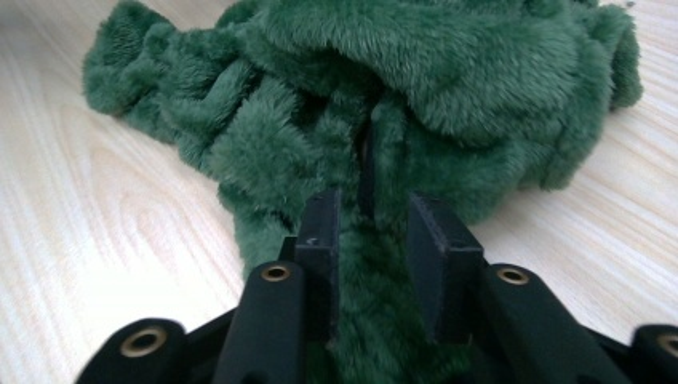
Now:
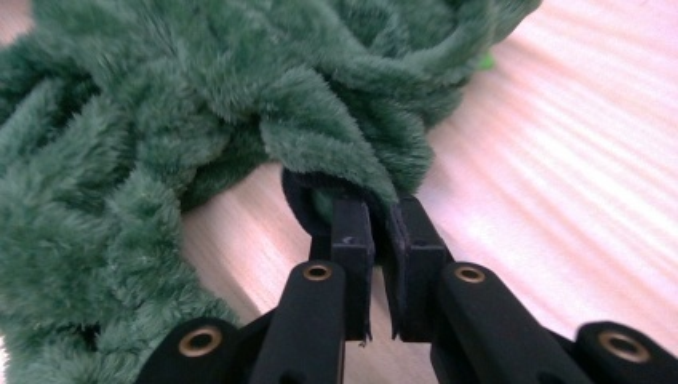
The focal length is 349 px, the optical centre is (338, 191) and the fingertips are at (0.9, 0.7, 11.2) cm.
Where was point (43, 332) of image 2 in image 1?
[262, 212]
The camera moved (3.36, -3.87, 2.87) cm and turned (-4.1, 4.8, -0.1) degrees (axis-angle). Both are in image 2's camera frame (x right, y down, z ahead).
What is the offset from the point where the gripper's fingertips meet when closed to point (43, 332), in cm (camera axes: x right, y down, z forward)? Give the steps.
Match in image 1: (262, 212)
Lens distortion: small
With the camera's turn undone = (262, 212) rotated by (4.1, -4.8, 0.1) degrees = (231, 187)
Parallax in x = 231 - 43 = 188 px
Pixels from centre = 231 - 338 = -107 px
Depth = (focal length × move right - pixels from centre × move ahead) / parallax = (349 × 3.36 - (-107) × 2.87) / 188 = (1172.64 - (-307.09)) / 188 = 1479.73 / 188 = 7.9 cm
Right of the camera = (x - centre x) × depth / focal length = (43 - 338) × 7.9 / 349 = -6.7 cm
Down from the camera = (y - centre y) × depth / focal length = (332 - 191) × 7.9 / 349 = 3.2 cm
Offset = (right, down, depth) - fingertips = (-6.7, 3.2, 7.9) - (0.9, 0.7, 11.2) = (-7.6, 2.5, -3.3) cm
Between the fingers? no
